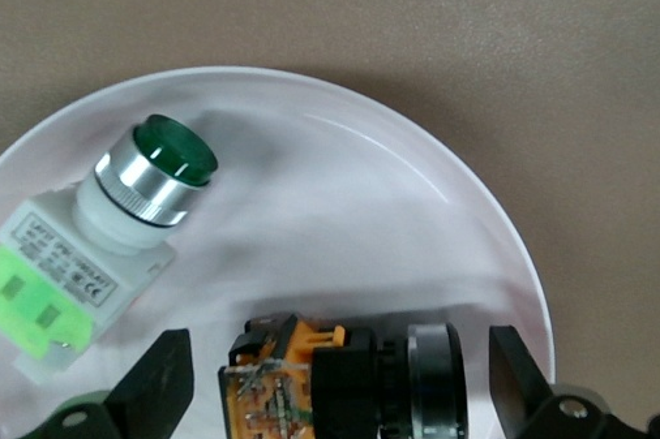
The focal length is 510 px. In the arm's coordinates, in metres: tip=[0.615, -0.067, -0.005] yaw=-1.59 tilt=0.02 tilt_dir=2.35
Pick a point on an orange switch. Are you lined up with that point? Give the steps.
Orange switch: at (343, 391)
Going straight down, the gripper lands at: (340, 336)
Offset right in the picture ~ 0.003 m
Offset up in the picture ~ -0.002 m
Picture right, in the arm's axes = (cos(yaw), sin(yaw)) = (cos(-1.59), sin(-1.59)) = (-0.019, -1.000)
Picture up, in the arm's axes = (-sin(yaw), cos(yaw)) = (1.000, -0.019)
Move = offset right * picture right + offset up * picture up = 0.003 * (-0.019, -1.000) + (-0.002) * (1.000, -0.019) = (-0.002, -0.003) m
Target = tip + move = (0.615, -0.067) + (-0.002, -0.003) = (0.613, -0.070) m
Distance to move = sqrt((-0.002)**2 + (-0.003)**2) = 0.004 m
Lined up (within 0.02 m)? 0.004 < 0.02, so yes
